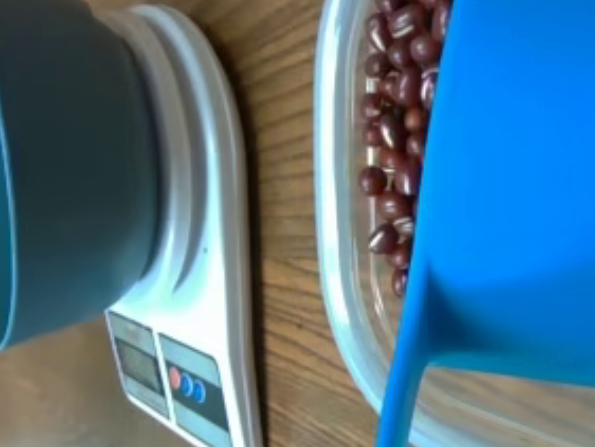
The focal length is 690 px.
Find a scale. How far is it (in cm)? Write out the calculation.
Location: (178, 323)
Edges: (162, 8), (187, 439)
Size in the image = √((187 - 162)² + (439 - 8)²) = 432 px
Real size ≈ 21.6 cm
Distance from the camera = focal length · real size / size in the image = 690 · 21.6 / 432 = 34.5 cm
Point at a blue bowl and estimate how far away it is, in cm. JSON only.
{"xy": [39, 119], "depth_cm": 24.1}
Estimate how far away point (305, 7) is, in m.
0.268
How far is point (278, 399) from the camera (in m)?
0.327
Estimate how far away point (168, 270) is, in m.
0.312
